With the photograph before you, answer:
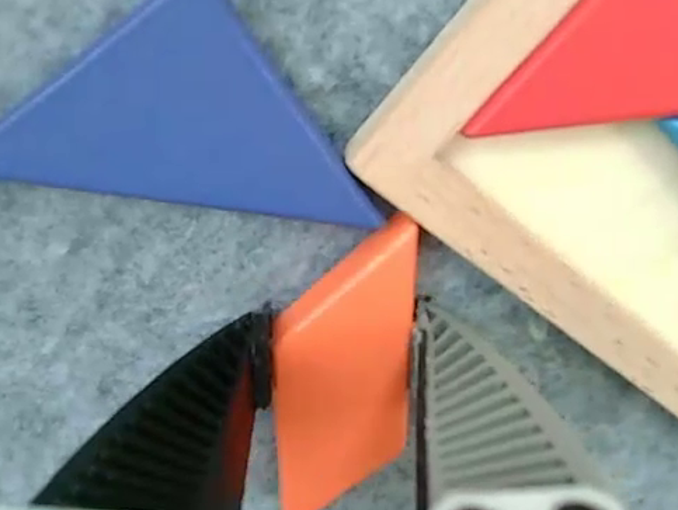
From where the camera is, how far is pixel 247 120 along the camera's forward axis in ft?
0.27

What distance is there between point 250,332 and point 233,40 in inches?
1.96

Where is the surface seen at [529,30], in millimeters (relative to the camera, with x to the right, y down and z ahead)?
(24, -29, 81)

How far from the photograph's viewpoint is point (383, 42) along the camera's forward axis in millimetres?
88

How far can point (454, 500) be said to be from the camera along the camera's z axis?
77 mm

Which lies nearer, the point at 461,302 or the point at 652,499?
the point at 461,302

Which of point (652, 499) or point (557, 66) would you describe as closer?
point (557, 66)

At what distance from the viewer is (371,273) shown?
0.10 metres

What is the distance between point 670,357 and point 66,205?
0.10 metres

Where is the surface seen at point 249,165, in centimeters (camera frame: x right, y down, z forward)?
(-1.2, -1.2, 8.5)

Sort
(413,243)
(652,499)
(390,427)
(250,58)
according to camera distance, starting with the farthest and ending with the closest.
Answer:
(652,499), (390,427), (413,243), (250,58)

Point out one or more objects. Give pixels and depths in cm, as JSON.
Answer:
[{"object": "orange parallelogram", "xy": [344, 388], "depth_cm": 11.4}, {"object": "dark blue triangle", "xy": [176, 113], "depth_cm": 8.1}]

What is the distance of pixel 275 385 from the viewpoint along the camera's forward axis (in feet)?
0.37

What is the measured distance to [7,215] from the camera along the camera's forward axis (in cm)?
9.7

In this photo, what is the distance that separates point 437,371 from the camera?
0.10 meters

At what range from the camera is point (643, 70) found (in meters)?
0.08

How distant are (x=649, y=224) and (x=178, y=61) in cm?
7.7

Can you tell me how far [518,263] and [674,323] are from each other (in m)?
0.04
